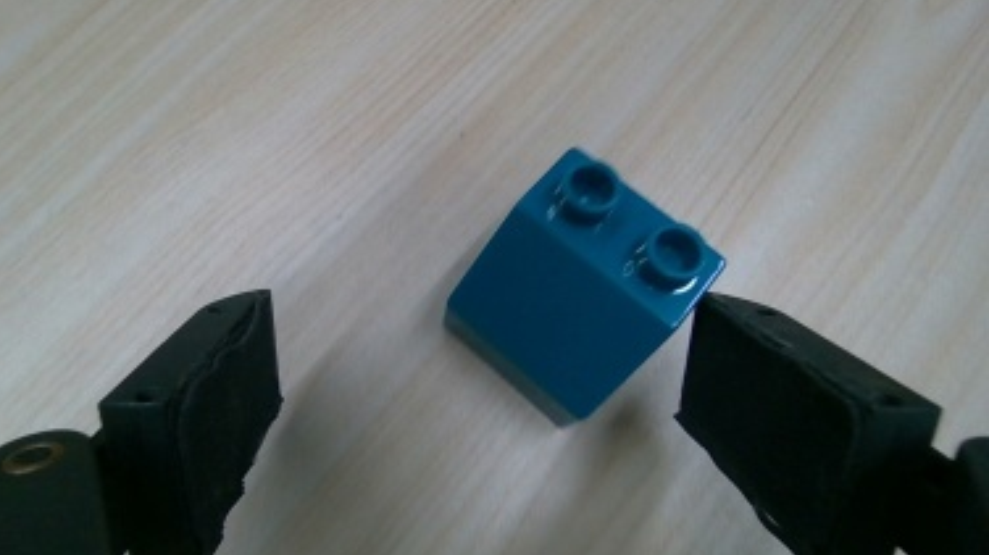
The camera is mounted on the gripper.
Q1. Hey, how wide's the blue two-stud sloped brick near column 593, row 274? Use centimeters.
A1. 4.0

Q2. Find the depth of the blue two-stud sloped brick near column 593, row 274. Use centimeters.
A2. 9.4

